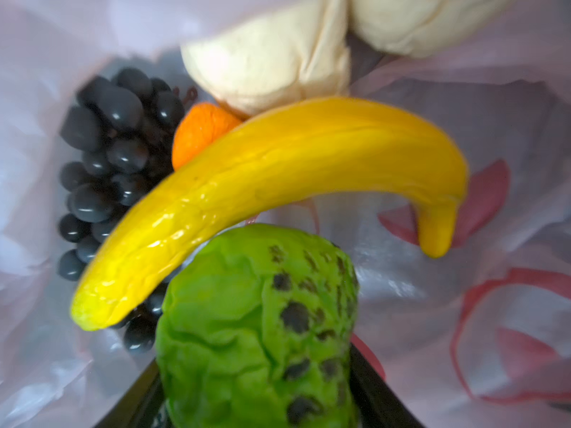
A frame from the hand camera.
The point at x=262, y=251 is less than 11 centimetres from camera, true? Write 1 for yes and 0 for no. 1
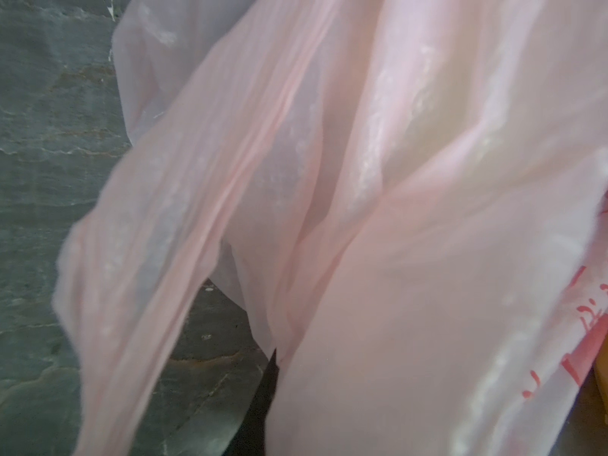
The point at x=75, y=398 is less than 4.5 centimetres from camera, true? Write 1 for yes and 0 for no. 0
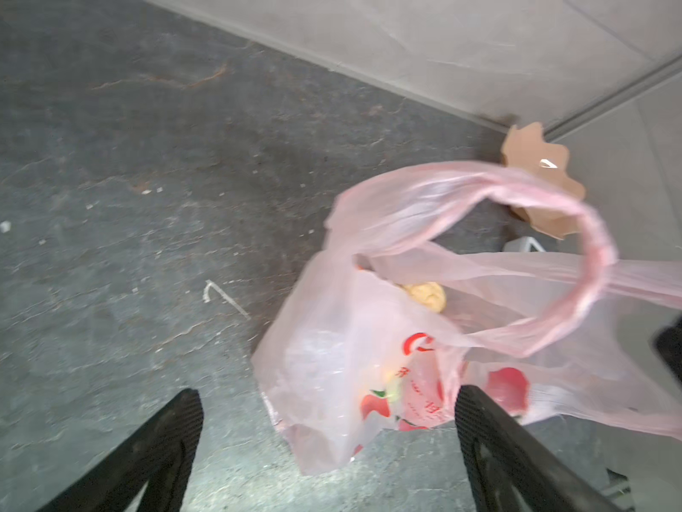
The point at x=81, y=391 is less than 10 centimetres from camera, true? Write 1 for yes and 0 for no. 0
